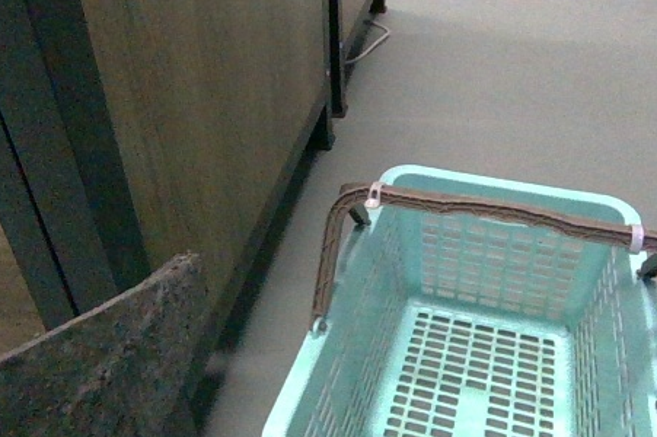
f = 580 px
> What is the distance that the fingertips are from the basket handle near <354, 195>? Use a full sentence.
The straight-line distance between the gripper tips and the basket handle near <354, 195> is 364 millimetres.
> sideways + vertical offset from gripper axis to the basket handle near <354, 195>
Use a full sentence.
The in-plane displacement from the gripper axis to the basket handle near <354, 195> amounts to 27 millimetres to the left and 198 millimetres down.
